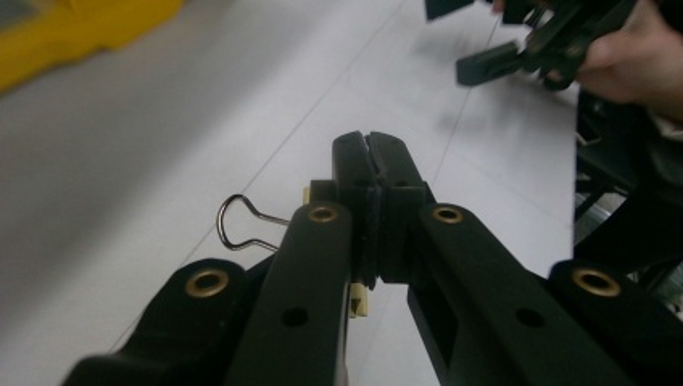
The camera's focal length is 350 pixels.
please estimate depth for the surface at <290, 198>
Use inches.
Approx. 7.4in
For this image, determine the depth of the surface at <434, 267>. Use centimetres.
Approx. 7.2cm
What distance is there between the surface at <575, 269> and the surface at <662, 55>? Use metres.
Approx. 0.286m
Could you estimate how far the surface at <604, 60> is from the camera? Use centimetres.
Approx. 24.1cm
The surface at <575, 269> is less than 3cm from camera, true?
No
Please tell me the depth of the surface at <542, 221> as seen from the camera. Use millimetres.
Approx. 246mm
